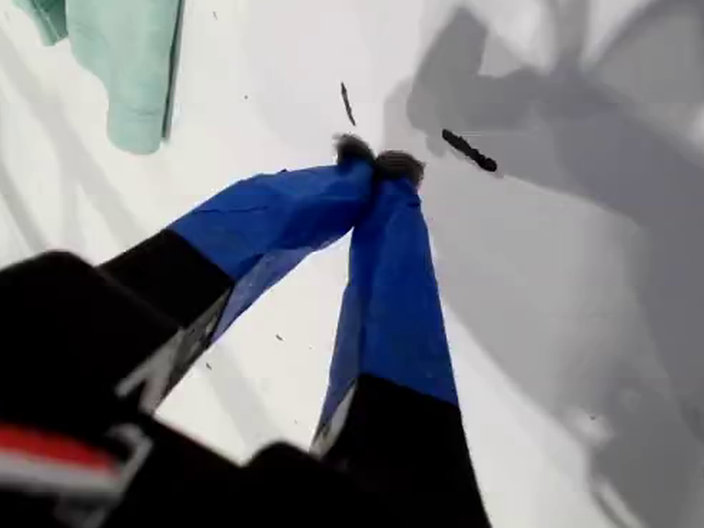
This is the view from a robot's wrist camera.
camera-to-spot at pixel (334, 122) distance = 0.201 meters
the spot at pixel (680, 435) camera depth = 0.149 meters
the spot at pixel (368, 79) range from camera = 0.183 meters
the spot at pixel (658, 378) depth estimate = 0.148 meters
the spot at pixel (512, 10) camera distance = 0.142 meters
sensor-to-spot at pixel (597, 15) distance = 0.129 meters
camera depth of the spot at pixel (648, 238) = 0.138 meters
